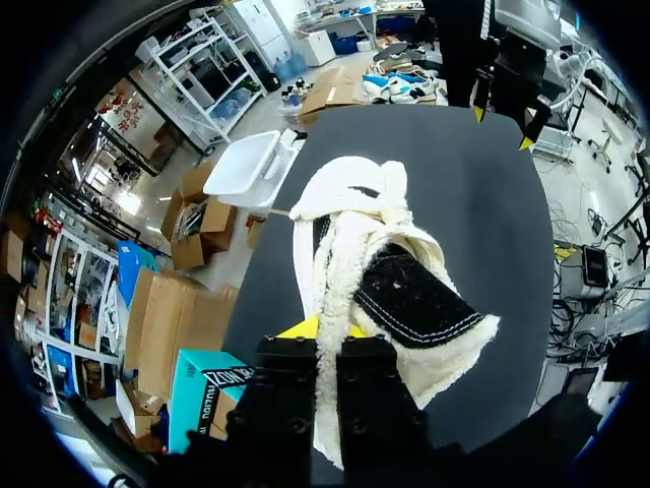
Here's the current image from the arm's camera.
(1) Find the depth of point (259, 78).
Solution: 2596 mm
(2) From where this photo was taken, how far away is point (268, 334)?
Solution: 412 mm
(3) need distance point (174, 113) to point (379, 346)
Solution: 3375 mm
